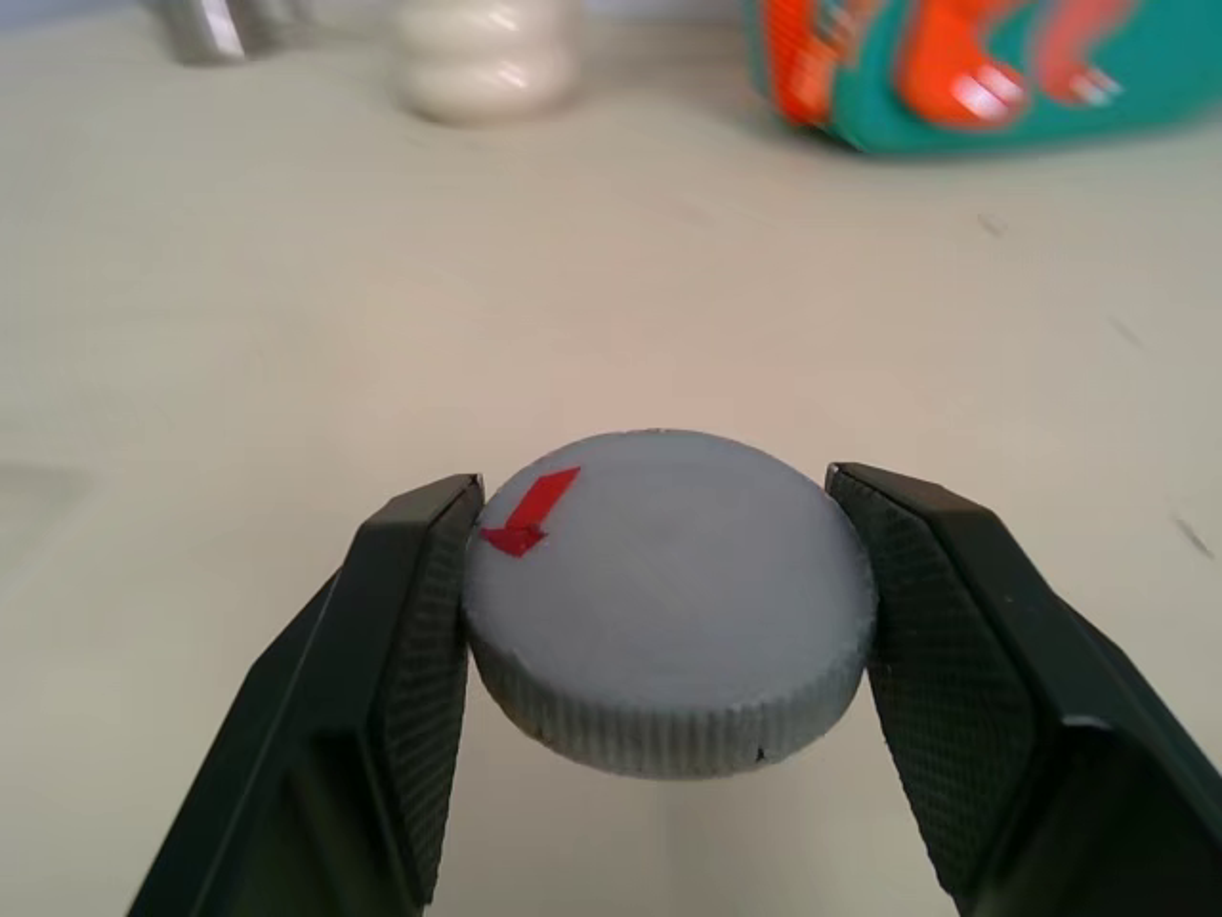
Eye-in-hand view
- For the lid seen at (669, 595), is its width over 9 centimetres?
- no
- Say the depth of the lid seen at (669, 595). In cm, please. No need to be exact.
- 8 centimetres
